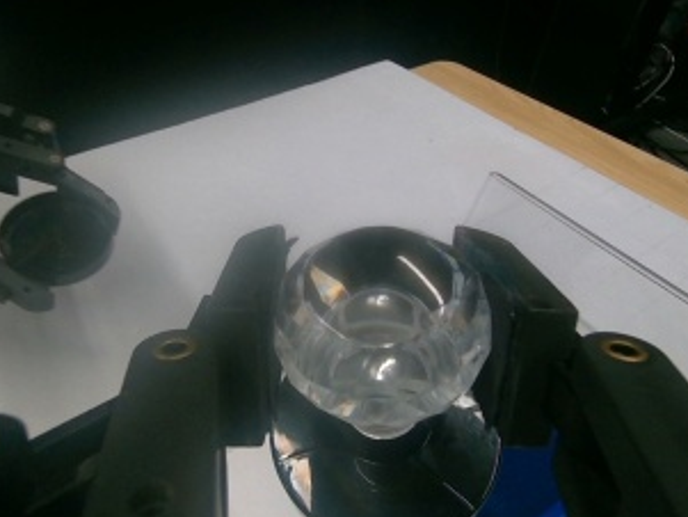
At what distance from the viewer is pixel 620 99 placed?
1685 millimetres

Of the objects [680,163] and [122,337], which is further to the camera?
[680,163]

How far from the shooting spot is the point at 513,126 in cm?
48.1

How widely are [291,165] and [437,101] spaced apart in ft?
0.614

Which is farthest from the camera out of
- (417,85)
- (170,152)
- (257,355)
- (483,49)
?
(483,49)

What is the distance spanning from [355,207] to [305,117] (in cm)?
15.1

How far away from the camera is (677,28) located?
1638 mm

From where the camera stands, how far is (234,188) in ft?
1.335

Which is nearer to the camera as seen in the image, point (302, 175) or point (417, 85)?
point (302, 175)

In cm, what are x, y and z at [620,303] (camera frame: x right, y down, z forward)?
(12.6, 2.0, 23.0)

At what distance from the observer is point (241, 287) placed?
82 mm

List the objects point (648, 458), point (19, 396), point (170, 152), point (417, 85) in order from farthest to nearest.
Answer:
point (417, 85) > point (170, 152) > point (19, 396) > point (648, 458)

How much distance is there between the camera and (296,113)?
49.8 centimetres

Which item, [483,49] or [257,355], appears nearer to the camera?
[257,355]

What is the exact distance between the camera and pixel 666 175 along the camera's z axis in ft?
1.500

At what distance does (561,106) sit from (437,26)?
44.4 centimetres

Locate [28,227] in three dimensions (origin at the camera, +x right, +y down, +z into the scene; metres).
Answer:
(-0.166, -0.016, 0.255)

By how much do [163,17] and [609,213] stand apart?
836mm

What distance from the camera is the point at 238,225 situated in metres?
0.374

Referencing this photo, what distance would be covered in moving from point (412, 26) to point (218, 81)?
0.722 m

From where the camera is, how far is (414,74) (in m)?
0.568

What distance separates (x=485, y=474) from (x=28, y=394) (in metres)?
0.271

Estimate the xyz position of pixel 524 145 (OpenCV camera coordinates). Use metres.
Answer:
(0.165, -0.104, 0.458)
